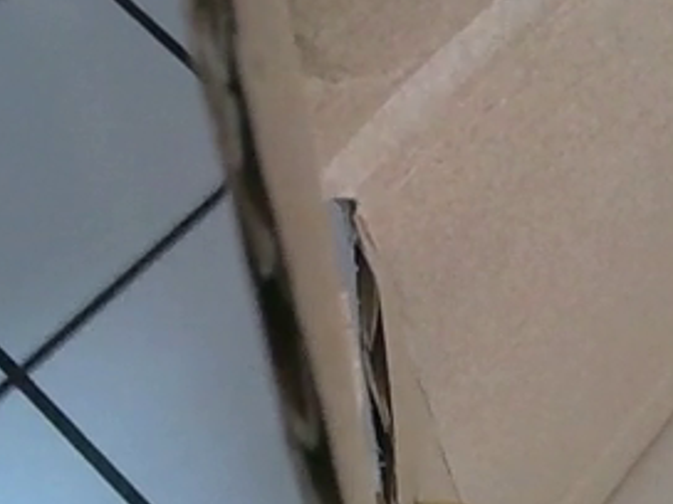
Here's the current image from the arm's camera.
(1) Depth estimate for the spot at (33,67), please. Give it in centimetres.
Solution: 30.2 cm.
(2) From this vantage point, how far off is the spot at (105,134) in centimetres?
Solution: 29.6 cm.
(3) What is the true 3D distance from the spot at (124,154) to the spot at (3,448) in centimetres?
Solution: 8.9 cm.
(4) What's the distance between the spot at (127,391) and the spot at (248,305) in centimetres?
Solution: 4.0 cm.
(5) The spot at (127,391) — depth in centimetres?
Solution: 27.1 cm.
(6) camera to the spot at (18,416) distance pls
Give it in centimetres.
Solution: 26.7 cm.
(7) Would the spot at (248,305) be more than 44 cm from the camera in this shot?
Solution: No.
(8) Give me the depth of the spot at (124,154). Give it in centimetres.
Solution: 29.4 cm.
